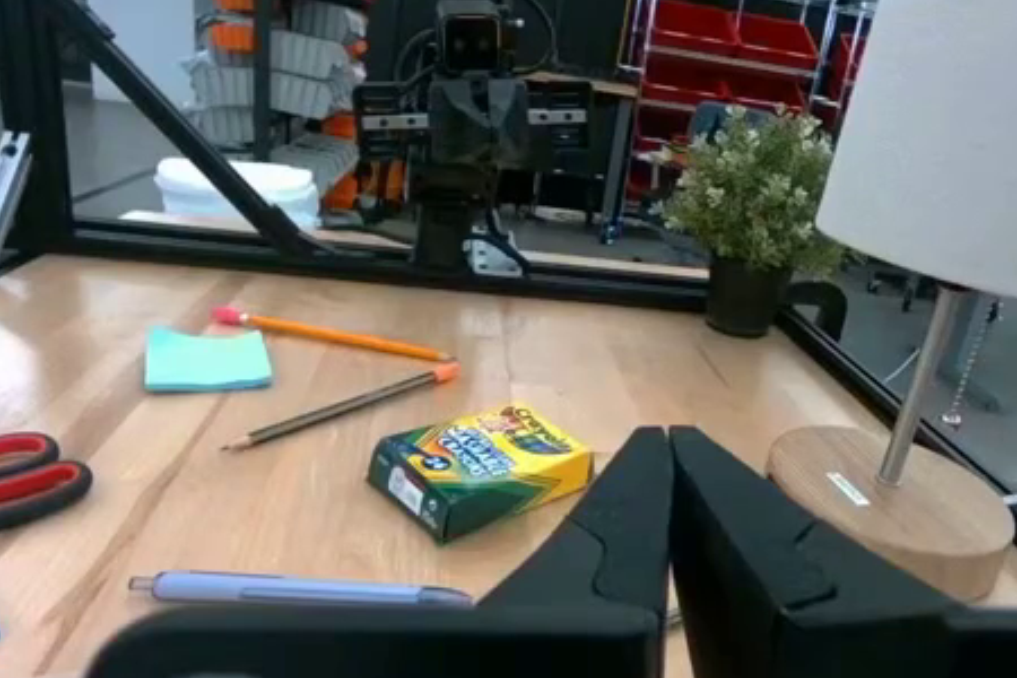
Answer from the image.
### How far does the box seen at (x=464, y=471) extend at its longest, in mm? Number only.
112

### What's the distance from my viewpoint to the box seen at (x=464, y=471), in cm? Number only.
38.8

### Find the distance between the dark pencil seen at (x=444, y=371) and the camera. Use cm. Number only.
54.4

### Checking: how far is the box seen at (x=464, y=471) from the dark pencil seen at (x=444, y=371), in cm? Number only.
16.6

